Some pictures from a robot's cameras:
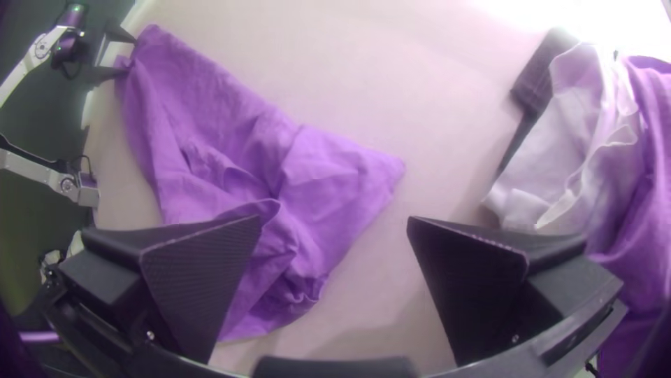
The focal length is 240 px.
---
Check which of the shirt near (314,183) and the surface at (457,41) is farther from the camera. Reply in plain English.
The surface at (457,41) is further away.
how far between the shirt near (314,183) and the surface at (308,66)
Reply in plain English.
It's about 0.135 m.
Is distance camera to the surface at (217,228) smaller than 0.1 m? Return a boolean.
True
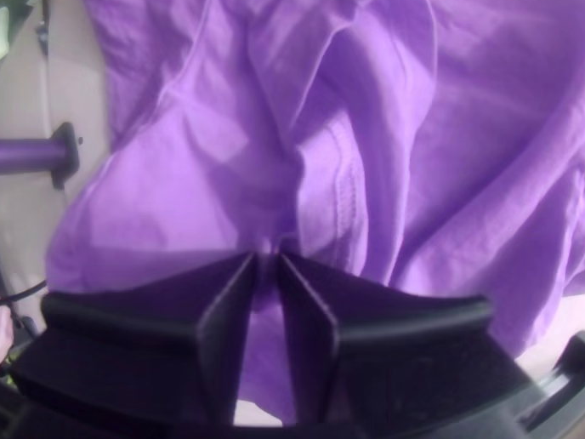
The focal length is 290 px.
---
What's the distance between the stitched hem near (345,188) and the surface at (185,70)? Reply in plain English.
They're about 0.102 m apart.
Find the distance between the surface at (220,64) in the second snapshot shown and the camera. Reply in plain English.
Close to 0.125 m.
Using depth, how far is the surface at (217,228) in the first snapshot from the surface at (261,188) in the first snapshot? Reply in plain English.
That's roughly 0.113 m.
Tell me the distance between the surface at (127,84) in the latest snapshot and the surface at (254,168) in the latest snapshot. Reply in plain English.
Somewhere around 0.110 m.
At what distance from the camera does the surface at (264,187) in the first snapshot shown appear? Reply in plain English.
Looks like 0.179 m.
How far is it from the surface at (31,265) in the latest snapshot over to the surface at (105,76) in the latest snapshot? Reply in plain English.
My estimate is 0.284 m.
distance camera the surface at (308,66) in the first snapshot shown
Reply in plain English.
The surface at (308,66) in the first snapshot shown sits about 0.236 m away.
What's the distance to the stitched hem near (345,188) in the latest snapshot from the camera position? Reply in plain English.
0.098 m, roughly.
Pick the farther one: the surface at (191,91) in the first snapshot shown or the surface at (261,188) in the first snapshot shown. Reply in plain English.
The surface at (191,91) in the first snapshot shown, it's more distant.
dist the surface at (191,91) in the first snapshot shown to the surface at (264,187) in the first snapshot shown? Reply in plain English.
Best guess: 0.205 m.
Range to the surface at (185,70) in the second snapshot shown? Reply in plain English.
Depth: 0.128 m.
